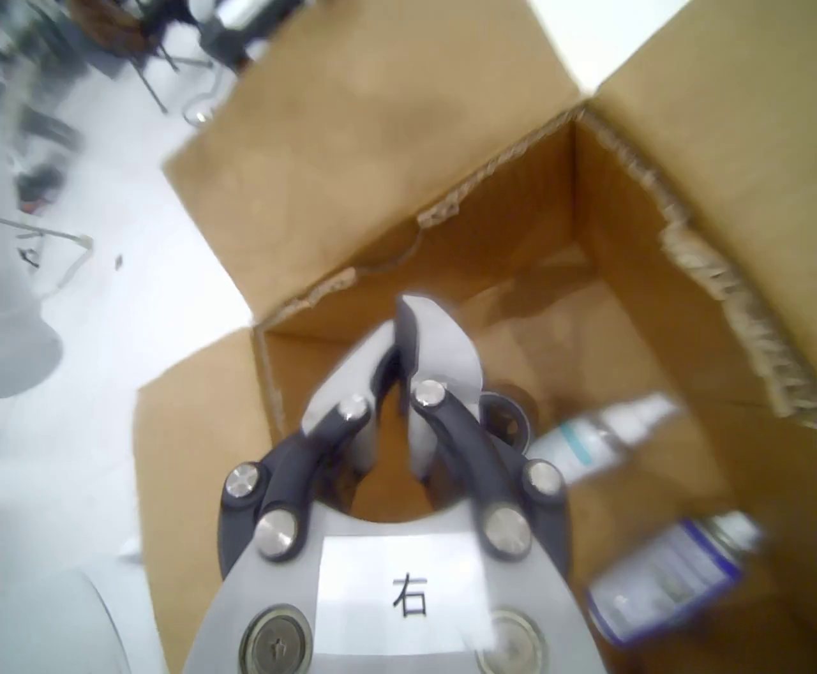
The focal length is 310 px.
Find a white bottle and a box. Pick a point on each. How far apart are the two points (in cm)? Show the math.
White bottle: at (591, 443), depth ≈ 20.8 cm
Box: at (628, 242), depth ≈ 15.5 cm
Difference in the image plane ≈ 12.6 cm
Depth difference = 20.8 - 15.5 = 5.3 cm
Distance = √(difference in the image plane² + depth difference²) = √(12.6² + 5.3²) = 13.7 cm
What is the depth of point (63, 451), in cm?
229.8
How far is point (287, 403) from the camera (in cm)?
20.6
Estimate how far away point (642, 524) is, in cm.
21.2
